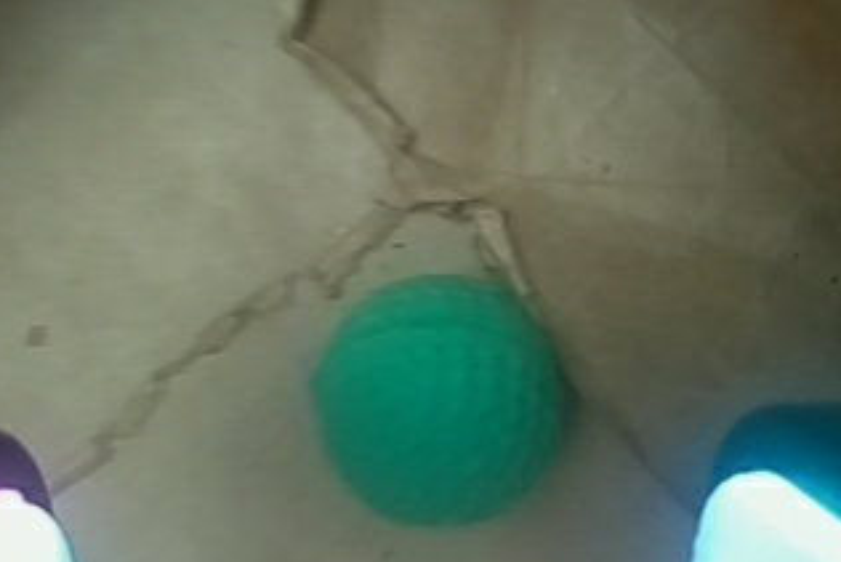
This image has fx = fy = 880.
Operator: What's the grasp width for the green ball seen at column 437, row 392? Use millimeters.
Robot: 39 millimeters wide.
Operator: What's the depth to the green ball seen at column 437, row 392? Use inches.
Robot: 5.1 inches, roughly.
